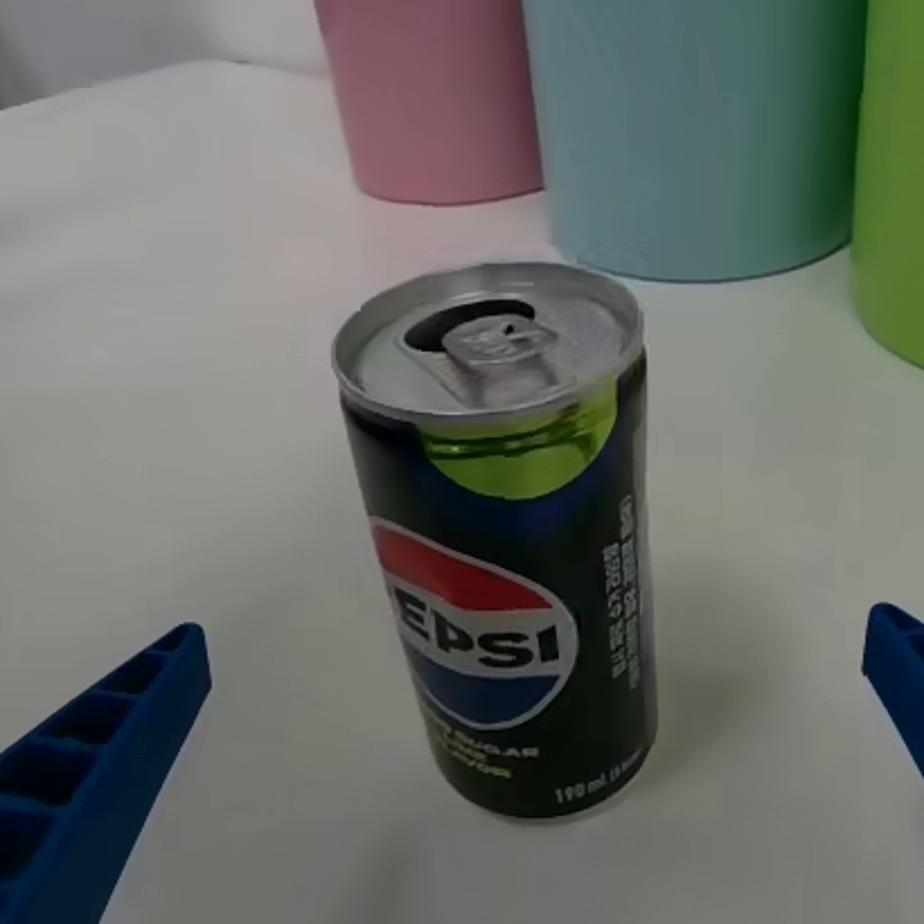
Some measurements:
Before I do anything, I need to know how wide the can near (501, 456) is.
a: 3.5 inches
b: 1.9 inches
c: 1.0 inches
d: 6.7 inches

b: 1.9 inches

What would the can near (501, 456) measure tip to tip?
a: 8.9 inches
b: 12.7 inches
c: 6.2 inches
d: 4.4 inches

d: 4.4 inches

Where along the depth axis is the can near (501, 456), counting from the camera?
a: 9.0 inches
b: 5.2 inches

b: 5.2 inches

